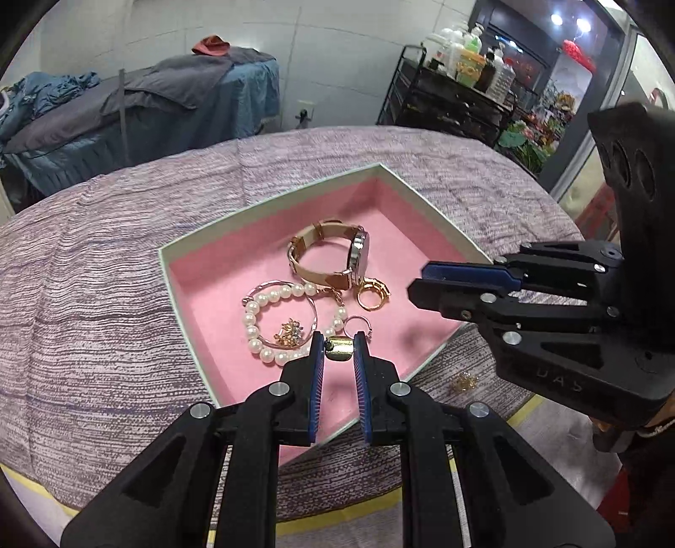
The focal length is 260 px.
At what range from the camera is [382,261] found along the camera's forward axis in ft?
0.726

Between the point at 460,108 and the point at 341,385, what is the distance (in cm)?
84.2

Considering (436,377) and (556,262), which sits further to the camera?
(436,377)

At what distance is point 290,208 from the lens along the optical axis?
0.195m

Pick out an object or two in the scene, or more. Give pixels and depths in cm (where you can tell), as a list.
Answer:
- pearl bracelet (262, 321)
- gold trinket (464, 382): 16.6 cm
- bottle cart (456, 97): 60.3 cm
- watch (333, 257): 21.6 cm
- mint box (271, 203): 18.0 cm
- gold ring (373, 291)

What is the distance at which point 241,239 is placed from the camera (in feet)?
0.604

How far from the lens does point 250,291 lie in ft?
0.607

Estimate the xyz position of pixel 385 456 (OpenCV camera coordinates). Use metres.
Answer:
(0.031, 0.117, 0.132)

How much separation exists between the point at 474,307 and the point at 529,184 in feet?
1.534

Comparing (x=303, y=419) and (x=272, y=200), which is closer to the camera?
(x=303, y=419)

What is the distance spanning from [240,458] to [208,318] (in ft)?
0.462

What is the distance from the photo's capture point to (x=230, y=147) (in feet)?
0.990

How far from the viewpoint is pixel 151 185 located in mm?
244

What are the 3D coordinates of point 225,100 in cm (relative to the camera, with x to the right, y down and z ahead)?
(-31.4, -48.4, 56.7)

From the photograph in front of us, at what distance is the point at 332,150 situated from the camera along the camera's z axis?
31.2 centimetres

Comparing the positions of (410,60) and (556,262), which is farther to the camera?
(410,60)

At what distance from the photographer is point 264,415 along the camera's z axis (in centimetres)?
6.6

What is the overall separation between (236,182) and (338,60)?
110.0 cm
